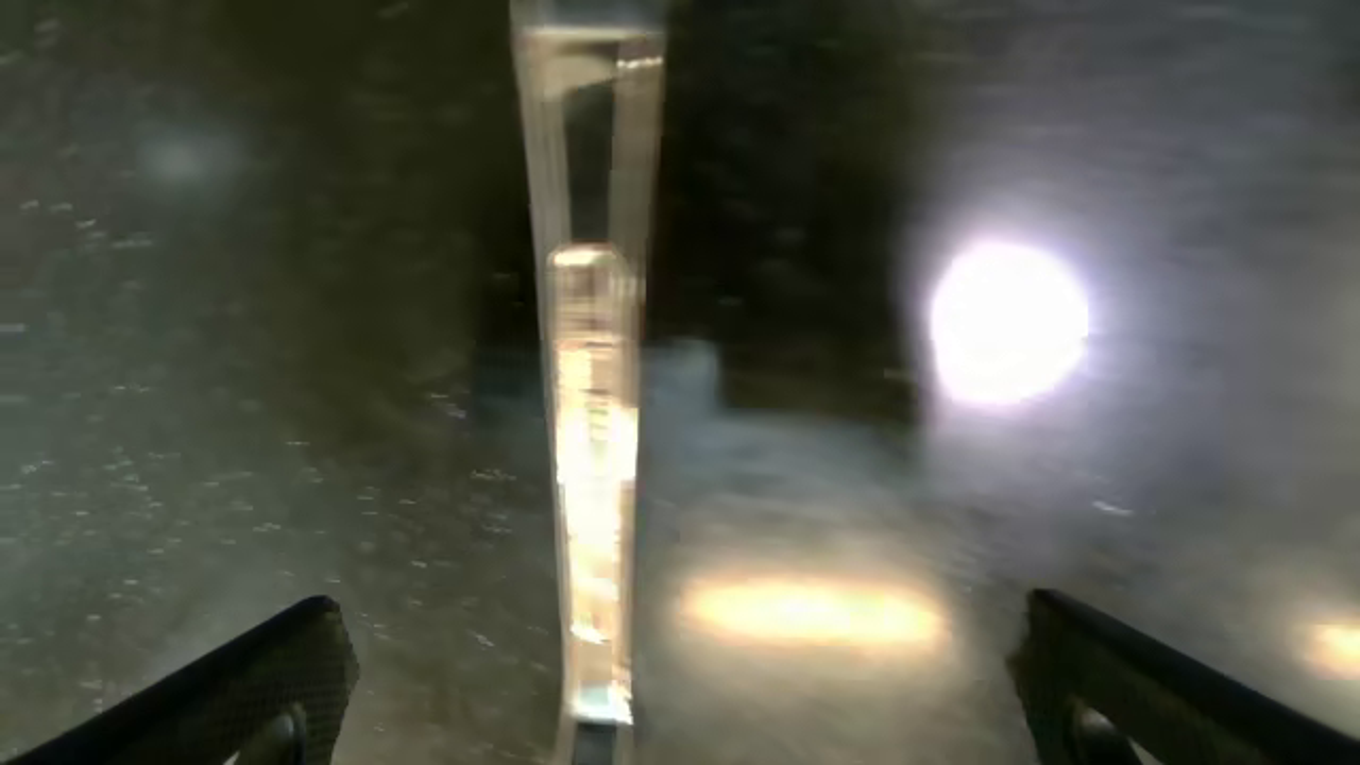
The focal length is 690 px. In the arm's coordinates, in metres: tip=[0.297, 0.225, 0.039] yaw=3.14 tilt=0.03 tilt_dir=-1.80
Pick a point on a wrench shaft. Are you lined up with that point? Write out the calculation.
Wrench shaft: pixel (591, 428)
Spot straight below the gripper: (677, 503)
Error right in the picture ≈ -0.014 m
Error up in the picture ≈ 0.016 m
Picture right, in the arm's axes = (cos(yaw), sin(yaw)) = (cos(3.14), sin(3.14)) = (-1.000, 0.002)
Picture up, in the arm's axes = (-sin(yaw), cos(yaw)) = (-0.002, -1.000)
Move = error right × picture right + error up × picture up = -0.014 × (-1.000, 0.002) + 0.016 × (-0.002, -1.000) = (0.014, -0.016) m
Goal = tip + move = (0.297, 0.225) + (0.014, -0.016) = (0.311, 0.209) m
Length of the move = √(0.014² + (-0.016)²) = 0.021 m
Lined up (within 0.02 m)? 0.021 ≥ 0.02, so no
